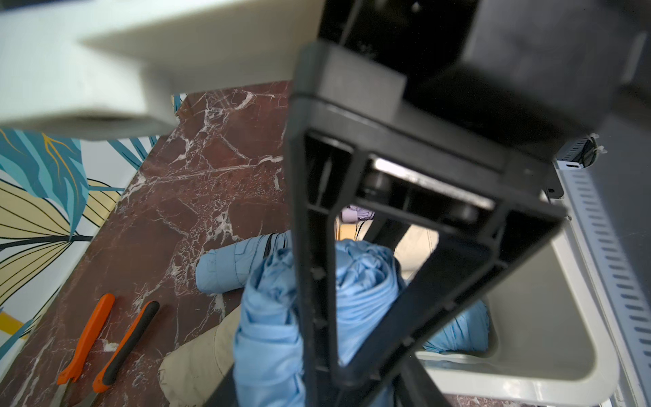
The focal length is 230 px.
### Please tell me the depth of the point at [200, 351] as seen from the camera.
It's 26.5cm away.

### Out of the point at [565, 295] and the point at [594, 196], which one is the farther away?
The point at [594, 196].

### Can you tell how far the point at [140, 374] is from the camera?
Estimated at 31.3cm.

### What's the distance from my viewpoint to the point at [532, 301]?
The point at [532, 301] sits about 19.0cm away.

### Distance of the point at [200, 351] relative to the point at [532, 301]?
roughly 33.8cm

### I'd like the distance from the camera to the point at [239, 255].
Maybe 33.0cm.

